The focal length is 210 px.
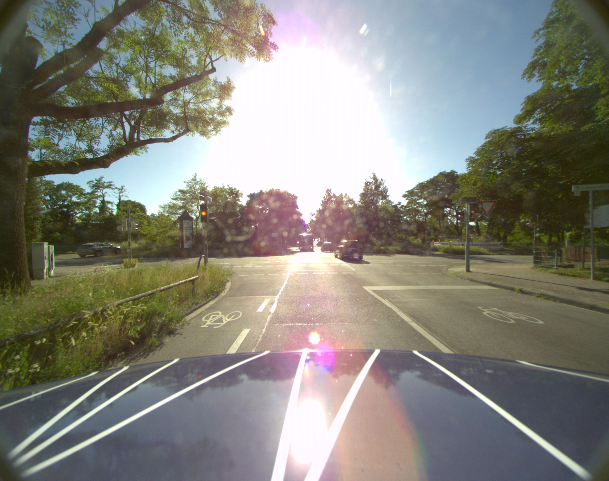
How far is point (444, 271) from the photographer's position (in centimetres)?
1008

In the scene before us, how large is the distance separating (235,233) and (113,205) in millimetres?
22588

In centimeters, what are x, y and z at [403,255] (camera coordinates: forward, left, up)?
(1905, -871, -114)

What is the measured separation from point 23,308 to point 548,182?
15.9 metres

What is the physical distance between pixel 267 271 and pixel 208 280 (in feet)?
17.5

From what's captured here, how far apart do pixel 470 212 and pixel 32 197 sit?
63.7 metres

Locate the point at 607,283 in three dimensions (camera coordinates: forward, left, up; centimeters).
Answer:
(606, -854, -114)

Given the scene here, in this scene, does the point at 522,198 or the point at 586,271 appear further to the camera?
the point at 522,198

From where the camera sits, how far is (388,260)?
1551cm

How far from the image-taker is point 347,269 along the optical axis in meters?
10.6

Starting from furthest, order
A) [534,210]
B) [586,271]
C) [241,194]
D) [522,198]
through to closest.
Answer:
[241,194] > [522,198] > [534,210] > [586,271]

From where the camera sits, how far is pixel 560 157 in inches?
330

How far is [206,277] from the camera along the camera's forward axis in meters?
6.82

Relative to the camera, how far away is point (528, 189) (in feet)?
33.5

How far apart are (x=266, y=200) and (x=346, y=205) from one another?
50.8 ft

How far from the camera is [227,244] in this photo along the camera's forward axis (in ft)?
113

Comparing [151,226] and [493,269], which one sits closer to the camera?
[493,269]

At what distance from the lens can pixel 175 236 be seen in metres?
34.9

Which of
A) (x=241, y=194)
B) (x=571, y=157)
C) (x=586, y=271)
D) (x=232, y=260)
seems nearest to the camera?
(x=586, y=271)

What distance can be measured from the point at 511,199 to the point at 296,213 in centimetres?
3713

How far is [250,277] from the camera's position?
982cm

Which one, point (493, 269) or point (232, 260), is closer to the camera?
point (493, 269)

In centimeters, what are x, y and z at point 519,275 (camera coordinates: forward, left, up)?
(765, -763, -118)
